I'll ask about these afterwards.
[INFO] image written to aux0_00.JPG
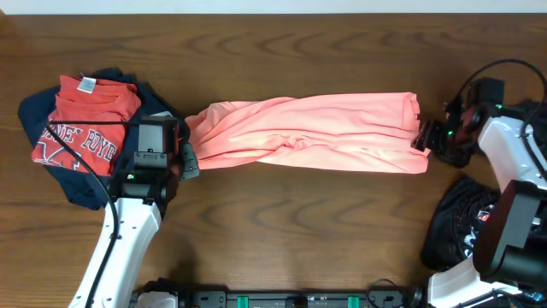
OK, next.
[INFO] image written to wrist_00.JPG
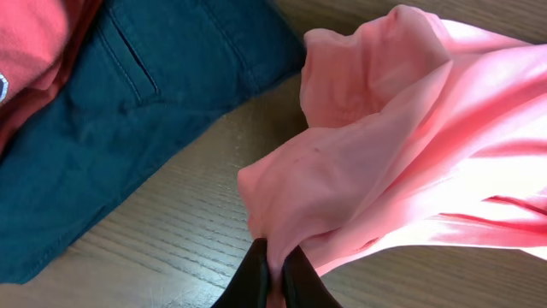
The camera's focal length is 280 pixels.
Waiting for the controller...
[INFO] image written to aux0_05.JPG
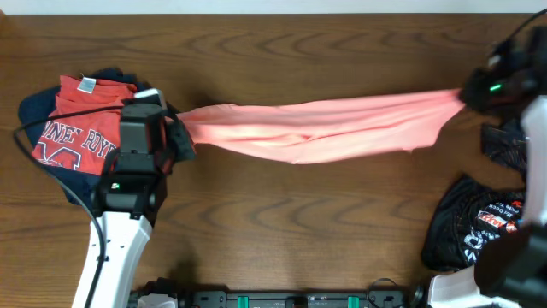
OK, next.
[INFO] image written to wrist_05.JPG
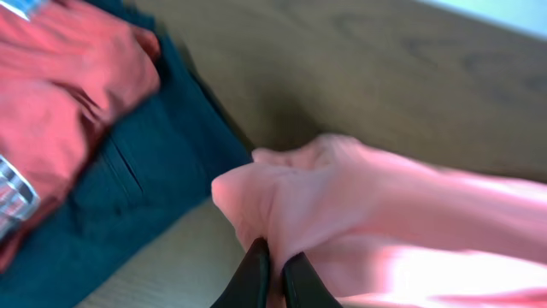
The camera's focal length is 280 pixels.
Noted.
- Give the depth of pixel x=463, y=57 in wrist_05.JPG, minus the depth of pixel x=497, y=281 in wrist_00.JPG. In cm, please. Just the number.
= 19.3
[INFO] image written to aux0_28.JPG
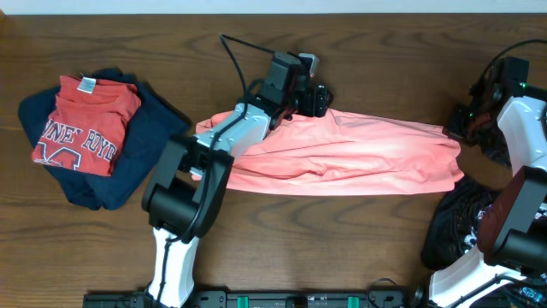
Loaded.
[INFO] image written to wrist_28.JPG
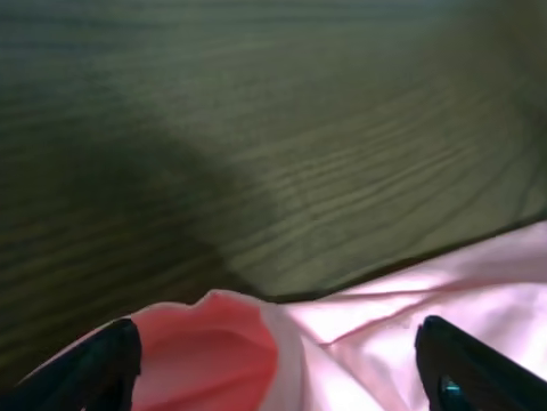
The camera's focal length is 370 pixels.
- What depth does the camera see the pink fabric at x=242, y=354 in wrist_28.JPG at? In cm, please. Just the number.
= 14.8
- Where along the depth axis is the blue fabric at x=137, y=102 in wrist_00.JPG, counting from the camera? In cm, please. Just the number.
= 16.5
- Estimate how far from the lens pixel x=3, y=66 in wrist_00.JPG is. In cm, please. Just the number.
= 13.5
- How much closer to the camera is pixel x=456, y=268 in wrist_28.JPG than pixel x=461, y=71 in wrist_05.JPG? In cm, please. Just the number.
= 18.4
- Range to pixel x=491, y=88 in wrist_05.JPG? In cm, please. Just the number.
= 39.8
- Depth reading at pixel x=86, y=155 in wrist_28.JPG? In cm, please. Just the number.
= 14.9
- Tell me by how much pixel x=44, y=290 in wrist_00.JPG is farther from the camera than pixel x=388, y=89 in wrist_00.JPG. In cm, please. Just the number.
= 3.2
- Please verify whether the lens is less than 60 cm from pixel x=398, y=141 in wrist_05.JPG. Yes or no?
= yes
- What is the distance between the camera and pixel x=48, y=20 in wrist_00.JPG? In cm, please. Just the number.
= 14.0
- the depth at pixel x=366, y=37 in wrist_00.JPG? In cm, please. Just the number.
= 17.3
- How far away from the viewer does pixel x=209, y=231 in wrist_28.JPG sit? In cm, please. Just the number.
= 16.4
